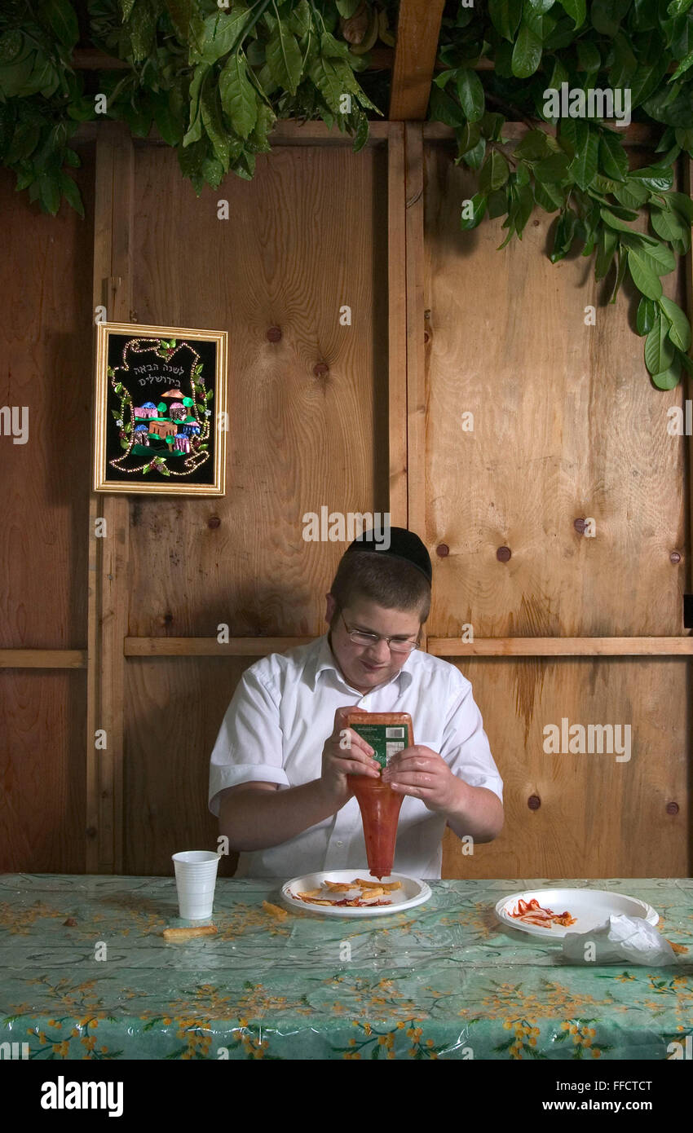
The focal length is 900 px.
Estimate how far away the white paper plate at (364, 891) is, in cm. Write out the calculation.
Edges: (280, 893), (432, 893)
Physical span ~ 28.3 cm
Apparent span = 432 - 280 = 152 px
Distance from the camera = focal length * physical span / apparent span = 900 * 28.3 / 152 = 167.6 cm
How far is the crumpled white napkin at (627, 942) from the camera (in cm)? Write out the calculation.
Edges: (561, 952), (692, 958)
Physical span ~ 19.8 cm
Apparent span = sqrt((692 - 561)**2 + (958 - 952)**2) = 131 px
Distance from the camera = focal length * physical span / apparent span = 900 * 19.8 / 131 = 136.0 cm
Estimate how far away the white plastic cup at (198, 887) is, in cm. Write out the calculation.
Edges: (195, 850), (195, 924)
Physical span ~ 12.8 cm
Apparent span = 924 - 850 = 74 px
Distance from the camera = focal length * physical span / apparent span = 900 * 12.8 / 74 = 155.7 cm
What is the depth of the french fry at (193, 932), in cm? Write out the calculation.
Edges: (162, 936), (217, 932)
Physical span ~ 8.9 cm
Apparent span = sqrt((217 - 162)**2 + (936 - 932)**2) = 55 px
Distance from the camera = focal length * physical span / apparent span = 900 * 8.9 / 55 = 145.6 cm
